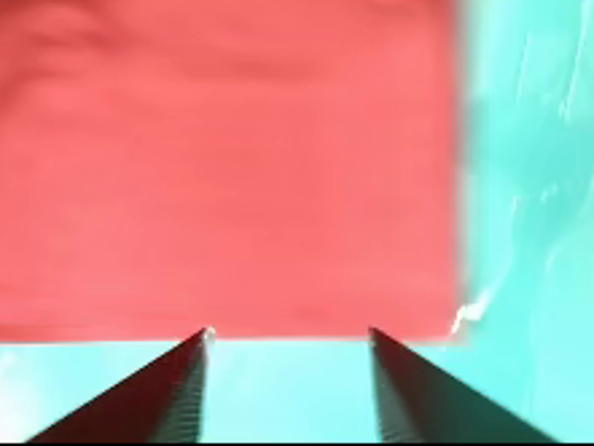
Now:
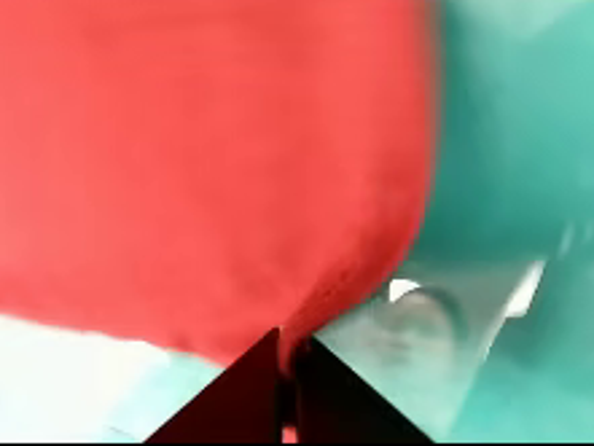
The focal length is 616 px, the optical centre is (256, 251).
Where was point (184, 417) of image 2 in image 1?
on the gripper
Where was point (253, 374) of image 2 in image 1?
on the gripper
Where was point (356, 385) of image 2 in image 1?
on the gripper
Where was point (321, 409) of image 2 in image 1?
on the gripper
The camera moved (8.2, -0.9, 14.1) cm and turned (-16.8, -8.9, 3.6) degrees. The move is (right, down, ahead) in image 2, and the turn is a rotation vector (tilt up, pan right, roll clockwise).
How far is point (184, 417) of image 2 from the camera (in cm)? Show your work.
Match in image 1: it moves with the camera, so can't triangulate
Estimated depth ≈ 11.3 cm
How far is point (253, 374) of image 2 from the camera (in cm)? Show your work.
Match in image 1: it moves with the camera, so can't triangulate
Estimated depth ≈ 13.3 cm
